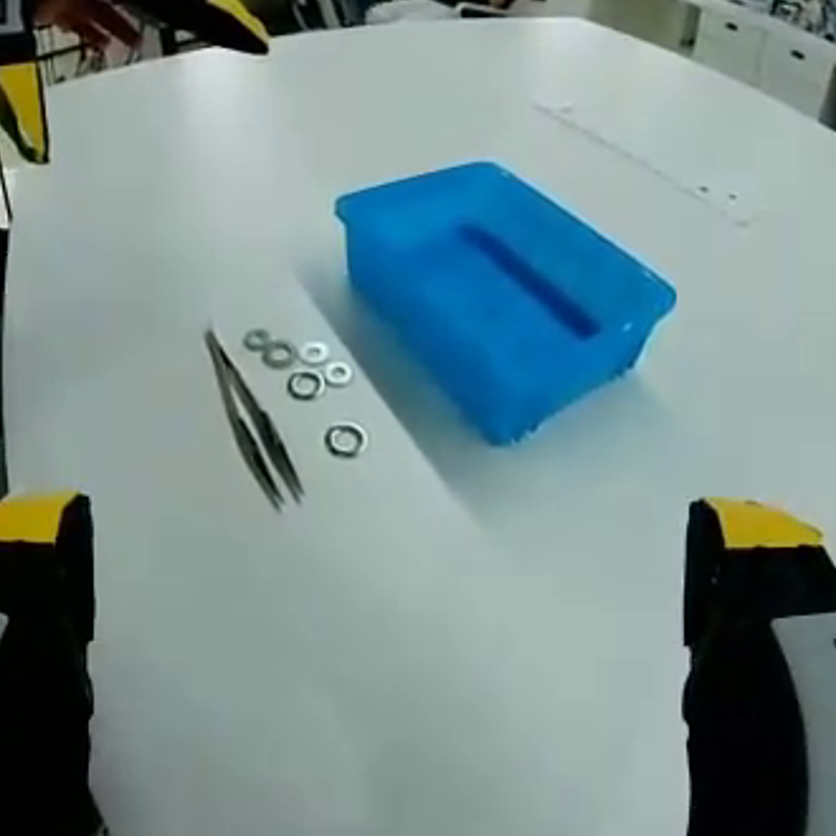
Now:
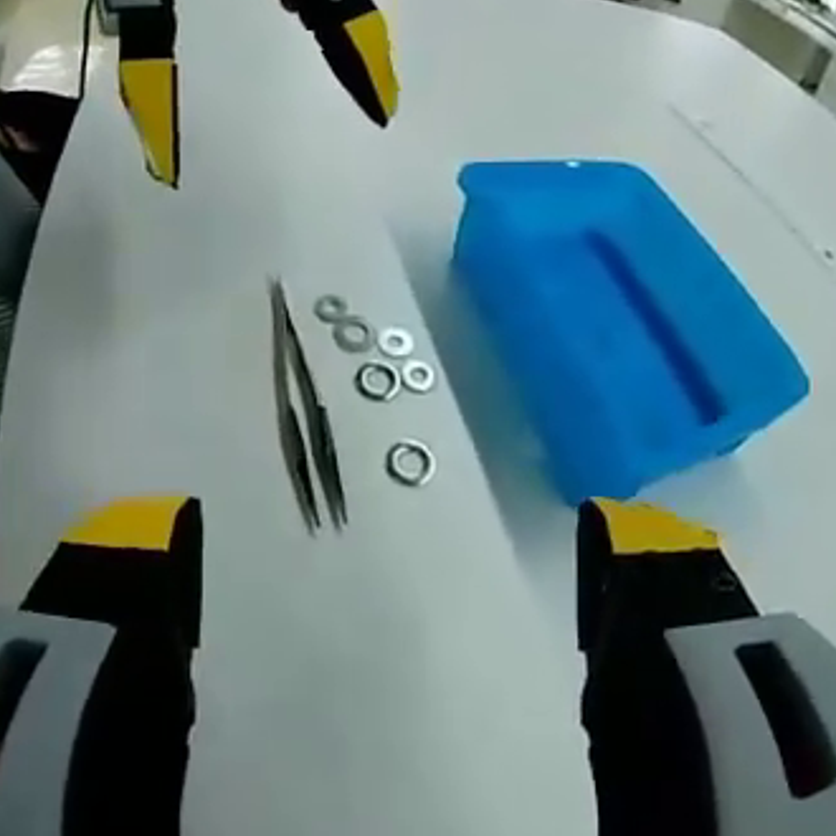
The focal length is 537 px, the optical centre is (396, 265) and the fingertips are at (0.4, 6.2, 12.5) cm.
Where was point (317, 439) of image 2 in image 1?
[266, 438]
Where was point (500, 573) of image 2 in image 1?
[440, 512]
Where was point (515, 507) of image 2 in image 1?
[442, 456]
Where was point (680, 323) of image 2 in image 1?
[553, 277]
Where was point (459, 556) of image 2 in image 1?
[403, 502]
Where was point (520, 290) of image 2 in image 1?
[406, 287]
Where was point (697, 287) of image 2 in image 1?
[561, 244]
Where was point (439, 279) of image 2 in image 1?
[341, 298]
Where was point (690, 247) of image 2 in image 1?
[546, 214]
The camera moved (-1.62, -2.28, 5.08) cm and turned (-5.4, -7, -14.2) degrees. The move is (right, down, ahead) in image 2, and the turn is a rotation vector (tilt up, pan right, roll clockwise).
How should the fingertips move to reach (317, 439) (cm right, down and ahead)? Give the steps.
Match in image 1: (266, 438)
Lens distortion: small
Corrected for the turn = (266, 438) rotated by (5.4, 7, 14.2) degrees = (305, 353)
Shift in y = 353 - 439 = -86 px
Pixels from centre = 353 - 265 = 88 px
Depth = (focal length * move down - pixels from centre * move ahead) / shift = (537 * (-2.28) - 88 * 5.08) / (-86) = (-1224.36 - 447.04) / (-86) = -1671.4 / (-86) = 19.4 cm
Right of the camera ~ -3.0 cm
Down from the camera ~ 6.6 cm
From the fingertips = (right, down, depth) - fingertips = (-3.0, 6.6, 19.4) - (0.4, 6.2, 12.5) = (-3.4, 0.4, 6.9) cm
If I closed now, would that point be between the fingertips? no
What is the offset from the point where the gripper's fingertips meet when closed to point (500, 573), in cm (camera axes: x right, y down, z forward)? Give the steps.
Match in image 1: (440, 512)
Lens distortion: too large to triangulate
Estimated depth ~ 17.0 cm
Right of the camera ~ 3.8 cm
Down from the camera ~ 11.3 cm
From the fingertips = (right, down, depth) - fingertips = (3.8, 11.3, 17.0) - (0.4, 6.2, 12.5) = (3.4, 5.1, 4.5) cm
If I closed now, would that point be between the fingertips? no
